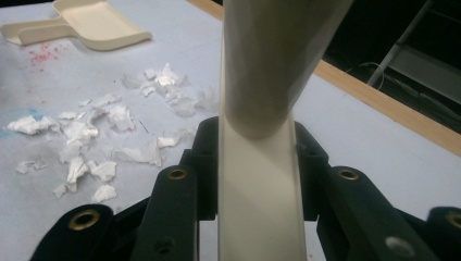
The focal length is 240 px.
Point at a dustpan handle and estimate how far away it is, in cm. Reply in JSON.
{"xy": [27, 33], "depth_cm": 34.1}
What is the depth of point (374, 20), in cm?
142.6
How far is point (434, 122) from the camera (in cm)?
39.5
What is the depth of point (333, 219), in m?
0.069
